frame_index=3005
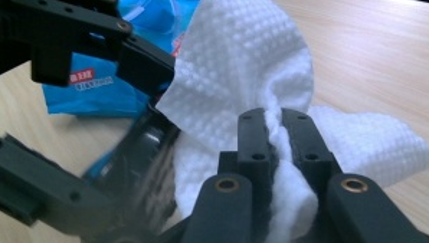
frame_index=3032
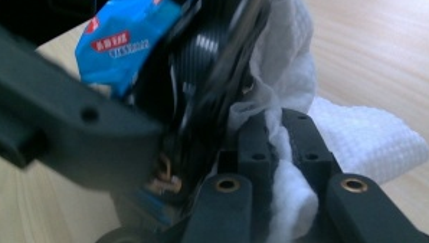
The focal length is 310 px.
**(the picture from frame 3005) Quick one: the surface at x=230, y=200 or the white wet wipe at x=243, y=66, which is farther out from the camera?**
white wet wipe at x=243, y=66

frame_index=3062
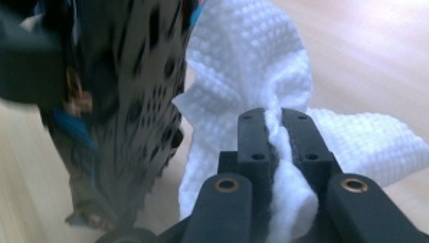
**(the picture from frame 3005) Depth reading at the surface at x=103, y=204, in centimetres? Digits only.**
9.7

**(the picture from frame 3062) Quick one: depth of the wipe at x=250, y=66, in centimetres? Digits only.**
10.3

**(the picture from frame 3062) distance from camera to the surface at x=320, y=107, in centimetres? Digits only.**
22.1

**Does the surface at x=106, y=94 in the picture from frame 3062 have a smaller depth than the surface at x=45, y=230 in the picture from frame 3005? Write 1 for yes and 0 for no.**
1

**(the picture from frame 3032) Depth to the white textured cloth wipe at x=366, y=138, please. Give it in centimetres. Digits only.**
9.5

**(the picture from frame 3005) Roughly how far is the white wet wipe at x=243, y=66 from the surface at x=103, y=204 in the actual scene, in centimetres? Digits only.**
6.1

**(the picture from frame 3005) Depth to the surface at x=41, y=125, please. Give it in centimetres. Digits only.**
37.1

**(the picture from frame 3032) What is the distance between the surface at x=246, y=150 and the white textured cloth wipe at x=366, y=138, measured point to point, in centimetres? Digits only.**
4.3

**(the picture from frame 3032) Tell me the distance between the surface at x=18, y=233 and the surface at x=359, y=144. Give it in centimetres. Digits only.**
24.7

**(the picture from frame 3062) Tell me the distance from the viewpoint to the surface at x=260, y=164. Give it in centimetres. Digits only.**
7.4

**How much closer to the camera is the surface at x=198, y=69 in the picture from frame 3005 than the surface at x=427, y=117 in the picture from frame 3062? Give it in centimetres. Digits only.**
7.9

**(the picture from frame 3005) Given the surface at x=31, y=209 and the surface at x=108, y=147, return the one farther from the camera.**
surface at x=108, y=147

